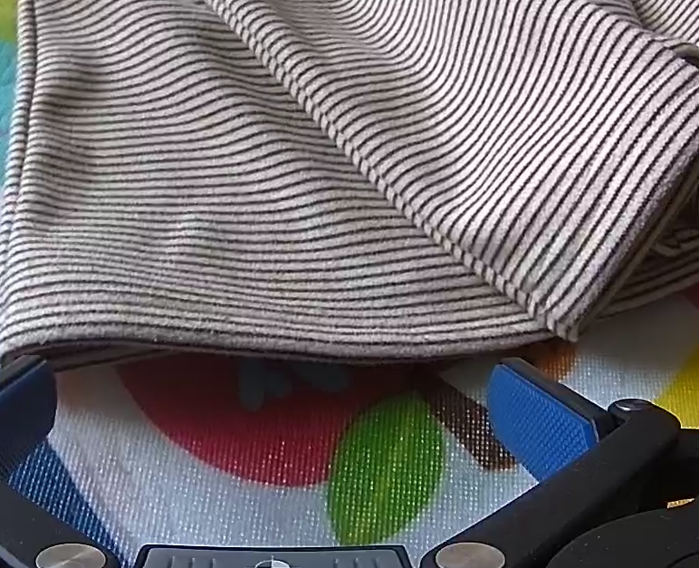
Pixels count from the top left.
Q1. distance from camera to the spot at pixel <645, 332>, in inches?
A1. 8.4 in

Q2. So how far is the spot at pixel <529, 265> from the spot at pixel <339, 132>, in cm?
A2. 7.3 cm

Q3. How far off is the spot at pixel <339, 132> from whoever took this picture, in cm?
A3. 21.1 cm

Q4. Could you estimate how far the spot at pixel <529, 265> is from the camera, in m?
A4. 0.185 m

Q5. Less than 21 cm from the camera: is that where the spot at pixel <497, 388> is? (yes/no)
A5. Yes

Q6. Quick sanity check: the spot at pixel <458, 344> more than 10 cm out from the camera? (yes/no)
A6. Yes

